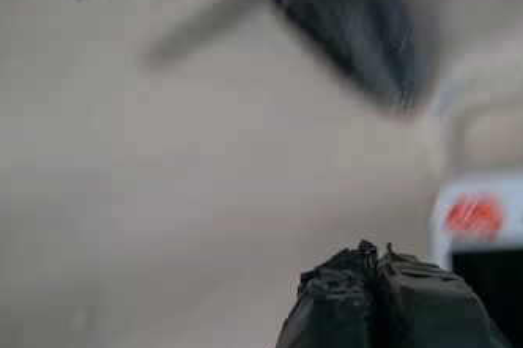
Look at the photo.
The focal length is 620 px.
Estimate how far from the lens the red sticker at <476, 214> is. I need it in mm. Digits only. 150
